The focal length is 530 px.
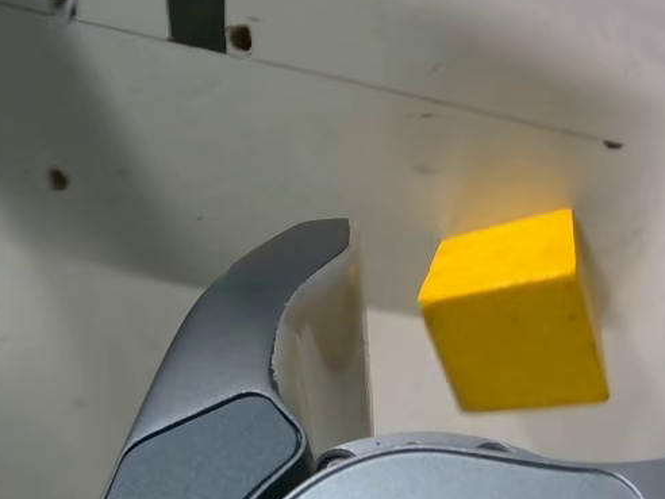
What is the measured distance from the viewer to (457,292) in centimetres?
13.6

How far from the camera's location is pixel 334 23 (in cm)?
15.1

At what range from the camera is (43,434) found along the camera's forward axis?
1.049 ft

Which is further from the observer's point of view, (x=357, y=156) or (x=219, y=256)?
(x=219, y=256)

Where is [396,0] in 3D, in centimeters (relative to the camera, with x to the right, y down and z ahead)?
(1.7, -6.6, 14.3)

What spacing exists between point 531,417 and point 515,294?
0.084 meters

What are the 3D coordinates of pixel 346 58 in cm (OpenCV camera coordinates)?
(0.4, -5.5, 15.4)

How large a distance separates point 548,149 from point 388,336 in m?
0.087

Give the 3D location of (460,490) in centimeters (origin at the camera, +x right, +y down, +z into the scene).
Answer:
(1.4, 2.6, 5.5)

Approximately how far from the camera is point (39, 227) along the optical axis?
0.767ft

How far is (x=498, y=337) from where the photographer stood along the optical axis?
135 mm

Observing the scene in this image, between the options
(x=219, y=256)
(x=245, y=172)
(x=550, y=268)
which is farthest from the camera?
(x=219, y=256)

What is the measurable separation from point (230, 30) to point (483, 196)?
91mm

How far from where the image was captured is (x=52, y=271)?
9.63 inches

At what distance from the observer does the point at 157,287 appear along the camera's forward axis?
22.5cm

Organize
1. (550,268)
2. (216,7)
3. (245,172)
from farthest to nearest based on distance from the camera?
(245,172) → (216,7) → (550,268)

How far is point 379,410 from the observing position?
0.698ft

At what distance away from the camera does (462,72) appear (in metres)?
0.145

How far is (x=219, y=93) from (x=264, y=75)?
1.8 centimetres

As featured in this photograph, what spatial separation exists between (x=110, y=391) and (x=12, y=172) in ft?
0.387

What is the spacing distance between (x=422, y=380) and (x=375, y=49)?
0.390ft

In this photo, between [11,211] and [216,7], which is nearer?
[216,7]

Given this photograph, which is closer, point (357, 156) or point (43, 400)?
point (357, 156)
